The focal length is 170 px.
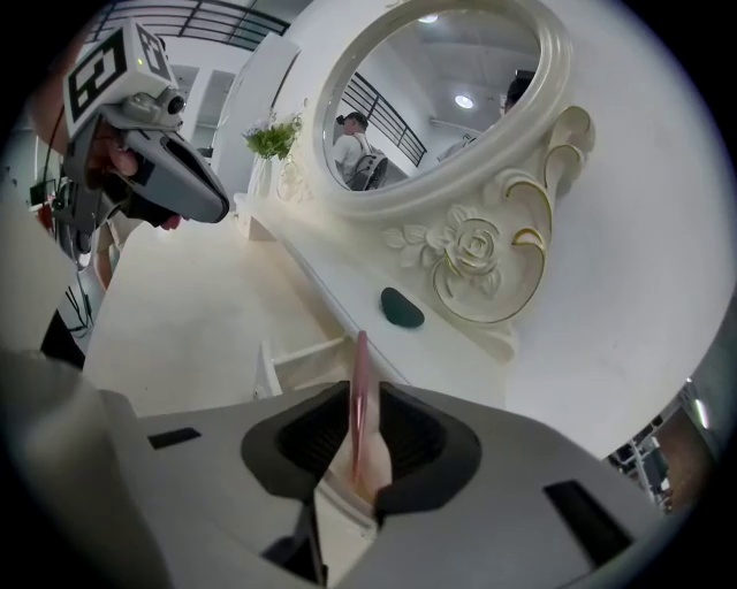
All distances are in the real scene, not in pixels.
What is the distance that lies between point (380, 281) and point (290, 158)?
1.516 feet

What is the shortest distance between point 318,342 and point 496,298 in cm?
23.0

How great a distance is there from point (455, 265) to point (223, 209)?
0.237m

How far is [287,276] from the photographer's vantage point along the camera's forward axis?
1.075 ft

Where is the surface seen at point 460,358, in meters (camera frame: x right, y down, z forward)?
(0.098, 0.063, 0.160)

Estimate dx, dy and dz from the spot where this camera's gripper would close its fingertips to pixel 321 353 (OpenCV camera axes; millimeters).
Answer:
(-32, -2, 42)

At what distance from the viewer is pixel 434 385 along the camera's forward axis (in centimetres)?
12.0

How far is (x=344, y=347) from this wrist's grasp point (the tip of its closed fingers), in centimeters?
6.5

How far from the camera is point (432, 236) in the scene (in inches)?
8.40

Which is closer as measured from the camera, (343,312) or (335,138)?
(343,312)

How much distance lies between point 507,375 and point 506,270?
13.0cm

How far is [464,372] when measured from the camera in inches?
5.70

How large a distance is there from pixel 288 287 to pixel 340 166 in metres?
0.296

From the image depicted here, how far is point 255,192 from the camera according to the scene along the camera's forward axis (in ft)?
1.538

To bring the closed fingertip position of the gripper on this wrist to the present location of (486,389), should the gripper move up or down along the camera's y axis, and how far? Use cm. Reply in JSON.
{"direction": "down", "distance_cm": 3.6}

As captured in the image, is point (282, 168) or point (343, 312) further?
point (282, 168)

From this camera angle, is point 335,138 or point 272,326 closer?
point 272,326

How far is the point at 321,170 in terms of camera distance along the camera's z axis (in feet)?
1.080

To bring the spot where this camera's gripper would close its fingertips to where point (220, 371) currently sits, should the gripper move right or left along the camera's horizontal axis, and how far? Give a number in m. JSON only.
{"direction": "left", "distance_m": 0.143}

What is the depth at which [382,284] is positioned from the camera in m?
0.239

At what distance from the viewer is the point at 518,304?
154 millimetres

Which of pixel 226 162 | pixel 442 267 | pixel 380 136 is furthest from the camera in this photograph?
pixel 380 136

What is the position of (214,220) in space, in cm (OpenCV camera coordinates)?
(-12.7, -6.5, 11.2)

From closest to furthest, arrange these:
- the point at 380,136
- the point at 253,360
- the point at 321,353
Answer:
the point at 321,353, the point at 253,360, the point at 380,136

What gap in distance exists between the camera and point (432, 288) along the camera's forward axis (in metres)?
0.223

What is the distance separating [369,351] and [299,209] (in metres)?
0.420

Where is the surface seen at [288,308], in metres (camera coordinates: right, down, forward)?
(-0.120, 0.019, 0.257)
